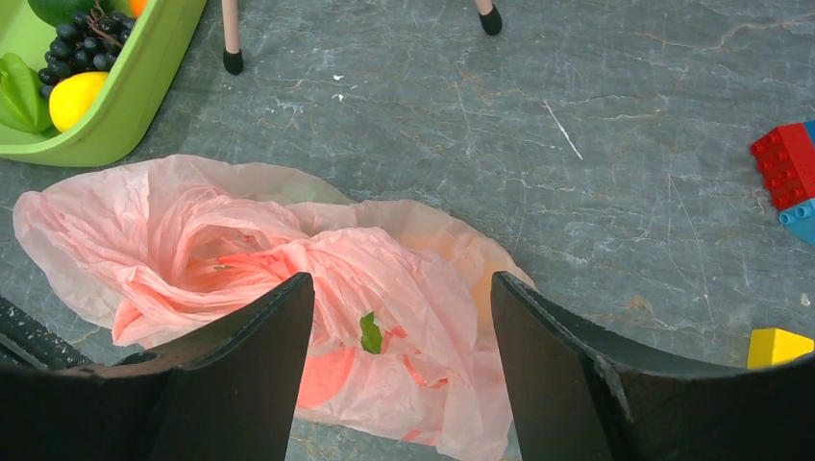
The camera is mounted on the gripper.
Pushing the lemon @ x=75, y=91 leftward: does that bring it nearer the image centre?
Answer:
no
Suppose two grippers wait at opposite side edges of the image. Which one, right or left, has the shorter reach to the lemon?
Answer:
left
